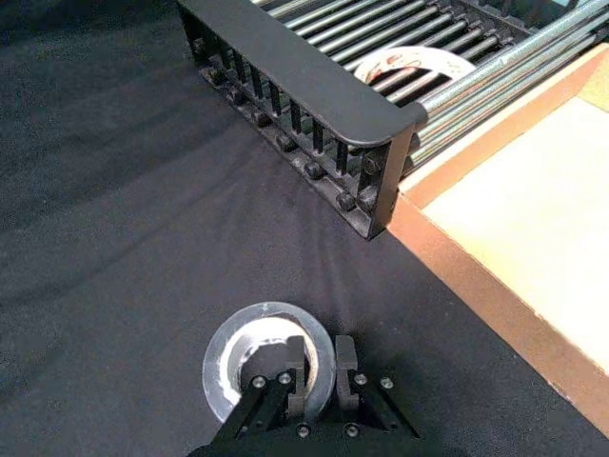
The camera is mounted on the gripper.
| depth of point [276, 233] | 23 cm. |
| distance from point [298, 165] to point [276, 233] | 5 cm. |
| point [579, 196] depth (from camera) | 23 cm. |
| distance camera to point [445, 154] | 20 cm. |
